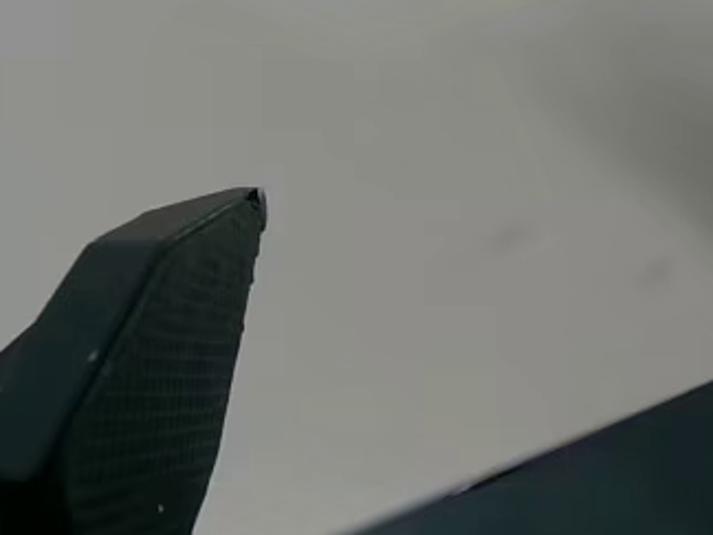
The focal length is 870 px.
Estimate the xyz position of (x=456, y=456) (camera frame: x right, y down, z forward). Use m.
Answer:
(0.020, 0.037, 0.176)

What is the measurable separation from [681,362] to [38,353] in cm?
13.7

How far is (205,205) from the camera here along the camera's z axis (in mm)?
100

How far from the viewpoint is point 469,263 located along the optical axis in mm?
186

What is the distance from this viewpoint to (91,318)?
72 millimetres

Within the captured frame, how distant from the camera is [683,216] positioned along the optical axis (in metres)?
0.177

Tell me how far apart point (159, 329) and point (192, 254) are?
0.033 ft

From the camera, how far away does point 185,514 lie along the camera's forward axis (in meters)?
0.084

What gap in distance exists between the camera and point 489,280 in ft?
0.604

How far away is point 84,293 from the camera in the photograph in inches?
2.94

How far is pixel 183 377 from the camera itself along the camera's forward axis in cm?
8.2

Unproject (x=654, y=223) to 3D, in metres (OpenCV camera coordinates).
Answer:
(0.063, -0.009, 0.179)

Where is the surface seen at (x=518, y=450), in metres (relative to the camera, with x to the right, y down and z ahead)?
(0.033, 0.037, 0.177)

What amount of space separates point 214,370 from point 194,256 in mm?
13

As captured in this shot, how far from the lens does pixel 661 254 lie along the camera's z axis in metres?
0.177
